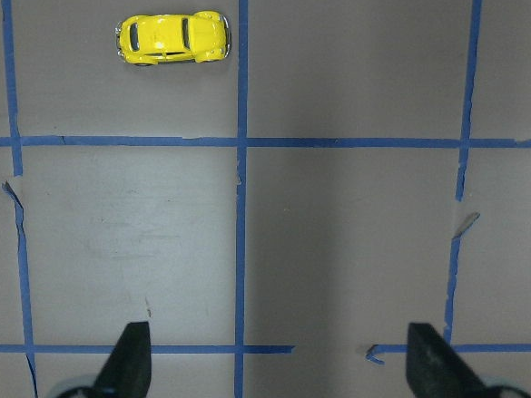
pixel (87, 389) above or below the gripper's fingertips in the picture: below
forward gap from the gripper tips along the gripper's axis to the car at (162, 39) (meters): 0.26
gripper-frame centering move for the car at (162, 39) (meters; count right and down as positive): [-0.09, -0.17]
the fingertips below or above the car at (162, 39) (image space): below
